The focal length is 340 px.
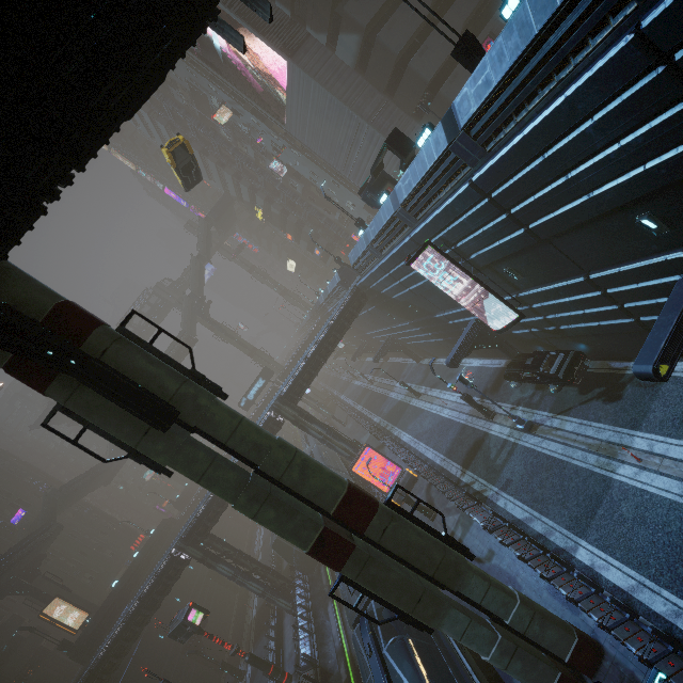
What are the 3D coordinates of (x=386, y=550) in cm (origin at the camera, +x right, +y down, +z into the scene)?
(137, 629, 1030)

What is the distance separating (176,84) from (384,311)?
42287 millimetres

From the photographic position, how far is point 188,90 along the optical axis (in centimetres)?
4475

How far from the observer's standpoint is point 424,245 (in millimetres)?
17281

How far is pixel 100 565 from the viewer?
51406 mm

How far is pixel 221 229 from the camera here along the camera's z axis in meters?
70.2

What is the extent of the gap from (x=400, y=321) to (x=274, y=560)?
100 ft

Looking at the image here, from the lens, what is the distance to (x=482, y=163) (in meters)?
12.2

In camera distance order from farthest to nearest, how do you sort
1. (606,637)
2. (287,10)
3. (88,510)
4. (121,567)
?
(88,510) > (121,567) > (287,10) > (606,637)

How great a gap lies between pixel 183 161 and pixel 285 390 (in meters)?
20.1

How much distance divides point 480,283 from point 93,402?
16.7 m

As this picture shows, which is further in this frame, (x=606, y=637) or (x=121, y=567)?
(x=121, y=567)

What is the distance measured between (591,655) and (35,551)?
5016cm

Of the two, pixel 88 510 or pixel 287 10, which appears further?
pixel 88 510

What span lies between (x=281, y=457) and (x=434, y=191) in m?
12.6

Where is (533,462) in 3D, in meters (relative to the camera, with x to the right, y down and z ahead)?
(10.03, 6.34, 17.88)

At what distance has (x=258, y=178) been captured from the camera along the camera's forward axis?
51.0 meters

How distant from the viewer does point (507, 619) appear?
1044cm

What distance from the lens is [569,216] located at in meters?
11.4

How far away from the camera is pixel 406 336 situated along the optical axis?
1455 inches

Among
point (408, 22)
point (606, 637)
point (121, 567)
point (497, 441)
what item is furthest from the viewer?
point (121, 567)

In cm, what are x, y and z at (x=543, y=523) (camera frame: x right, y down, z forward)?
(910, 819, 1537)

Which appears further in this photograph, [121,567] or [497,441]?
[121,567]
